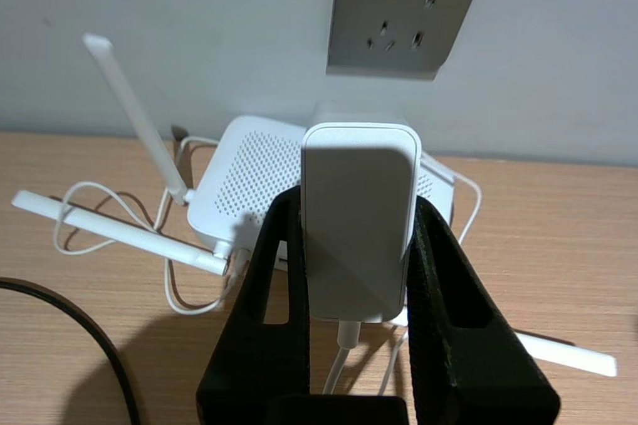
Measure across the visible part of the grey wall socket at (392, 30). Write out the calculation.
Actual span ≈ 9.1 cm
Edge pixels: (329, 26), (457, 35)
Span in the image = √((457 − 329)² + (35 − 26)²) = 128 px
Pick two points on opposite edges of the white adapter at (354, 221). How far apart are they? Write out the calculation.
Actual span ≈ 2.9 cm
Edge pixels: (301, 220), (412, 223)
Span in the image = √((412 − 301)² + (223 − 220)²) = 111 px
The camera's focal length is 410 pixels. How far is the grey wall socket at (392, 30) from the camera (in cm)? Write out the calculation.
Depth = focal length × actual span ÷ span in the image = 410 × 9.1 ÷ 128 = 29.1 cm
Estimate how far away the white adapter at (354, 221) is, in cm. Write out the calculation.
Depth = focal length × actual span ÷ span in the image = 410 × 2.9 ÷ 111 = 10.7 cm
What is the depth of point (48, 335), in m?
0.311
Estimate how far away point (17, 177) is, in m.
0.371
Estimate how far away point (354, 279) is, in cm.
11.4
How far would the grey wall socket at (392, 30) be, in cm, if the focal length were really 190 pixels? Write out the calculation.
Depth = focal length × actual span ÷ span in the image = 190 × 9.1 ÷ 128 = 13.5 cm
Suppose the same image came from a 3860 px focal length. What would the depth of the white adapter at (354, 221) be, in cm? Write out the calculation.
Depth = focal length × actual span ÷ span in the image = 3860 × 2.9 ÷ 111 = 100.8 cm
